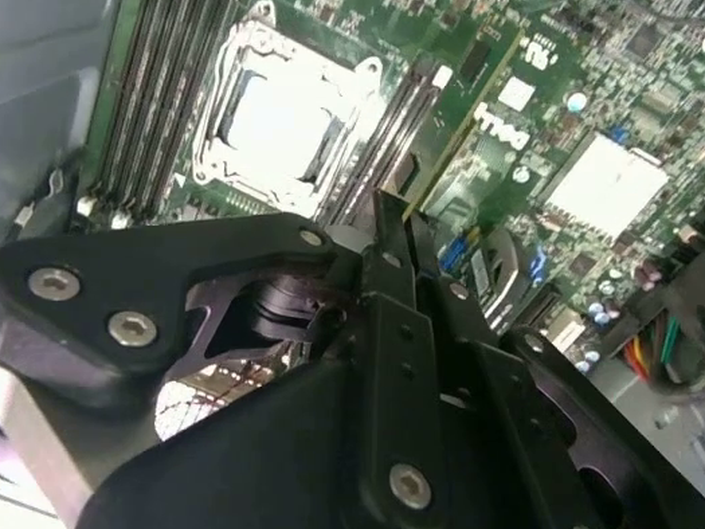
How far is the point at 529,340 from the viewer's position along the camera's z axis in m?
0.122

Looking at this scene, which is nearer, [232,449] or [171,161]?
[232,449]

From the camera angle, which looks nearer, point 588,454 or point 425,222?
point 588,454

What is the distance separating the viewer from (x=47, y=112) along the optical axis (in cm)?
24.0

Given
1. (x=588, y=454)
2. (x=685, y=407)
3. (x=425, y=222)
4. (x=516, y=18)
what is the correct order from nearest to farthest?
(x=588, y=454)
(x=425, y=222)
(x=516, y=18)
(x=685, y=407)

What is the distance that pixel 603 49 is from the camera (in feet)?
0.778

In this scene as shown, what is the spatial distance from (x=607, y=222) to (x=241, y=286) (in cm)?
23.1

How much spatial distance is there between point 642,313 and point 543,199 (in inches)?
3.44

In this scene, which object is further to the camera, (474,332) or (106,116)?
(106,116)

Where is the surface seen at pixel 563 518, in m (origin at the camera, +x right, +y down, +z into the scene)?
(0.027, 0.032, 0.068)

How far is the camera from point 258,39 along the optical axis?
0.245 metres

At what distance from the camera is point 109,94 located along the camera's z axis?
27.0 centimetres

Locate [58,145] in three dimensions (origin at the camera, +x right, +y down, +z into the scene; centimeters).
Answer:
(-15.0, -6.1, 26.8)

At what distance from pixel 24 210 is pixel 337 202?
0.158 meters

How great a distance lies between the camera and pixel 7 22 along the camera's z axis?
0.181 metres

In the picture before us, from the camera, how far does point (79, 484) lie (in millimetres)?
63

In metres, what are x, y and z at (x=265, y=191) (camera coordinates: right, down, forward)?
(-0.047, -0.039, 0.286)

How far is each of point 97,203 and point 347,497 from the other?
274 millimetres

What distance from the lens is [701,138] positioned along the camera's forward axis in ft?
0.834

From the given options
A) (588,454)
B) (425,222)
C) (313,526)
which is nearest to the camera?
(313,526)

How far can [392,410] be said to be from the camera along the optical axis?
74 millimetres

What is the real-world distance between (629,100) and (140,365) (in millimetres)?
256
